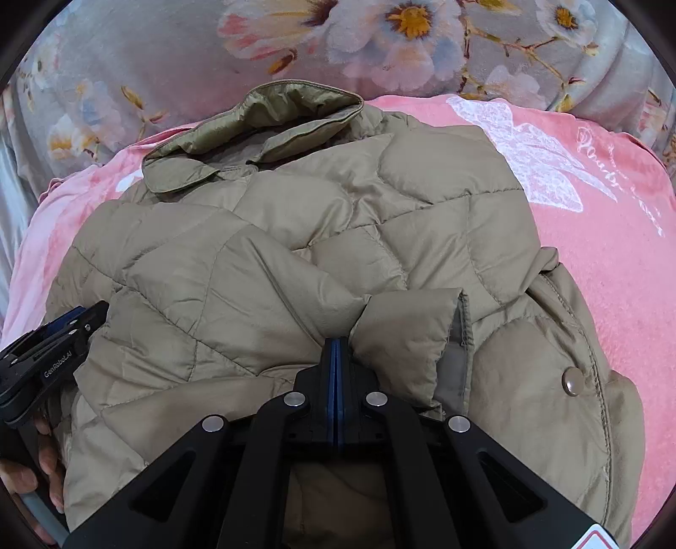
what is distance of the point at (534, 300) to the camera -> 0.101 meters
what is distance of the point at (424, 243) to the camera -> 0.119 meters
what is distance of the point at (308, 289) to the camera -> 0.116 meters
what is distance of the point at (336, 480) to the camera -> 0.064 meters
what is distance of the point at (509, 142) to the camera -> 0.243 meters
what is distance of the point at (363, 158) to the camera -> 0.163 meters
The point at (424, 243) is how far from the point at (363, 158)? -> 0.082 meters
